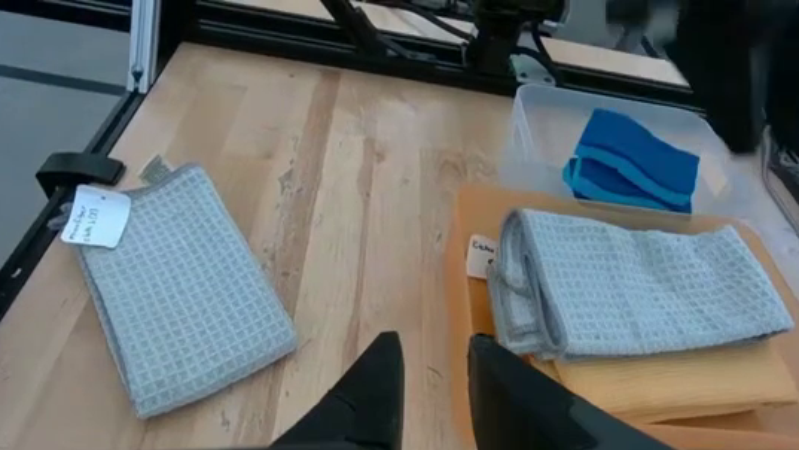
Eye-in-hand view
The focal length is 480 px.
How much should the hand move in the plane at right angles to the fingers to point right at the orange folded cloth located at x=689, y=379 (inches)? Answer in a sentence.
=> Move 7.1 in right and 4.8 in down.
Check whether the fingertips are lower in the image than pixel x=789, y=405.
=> No.
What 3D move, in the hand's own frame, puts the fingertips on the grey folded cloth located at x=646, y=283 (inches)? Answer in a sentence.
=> Using the gripper's own axes, the move from the fingertips to the grey folded cloth located at x=646, y=283 is 6.3 in right, 2.8 in down and 8.2 in forward.
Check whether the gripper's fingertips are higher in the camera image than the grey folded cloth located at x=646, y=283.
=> No.
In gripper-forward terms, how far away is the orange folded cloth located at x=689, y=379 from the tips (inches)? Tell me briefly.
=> About 6.8 in.
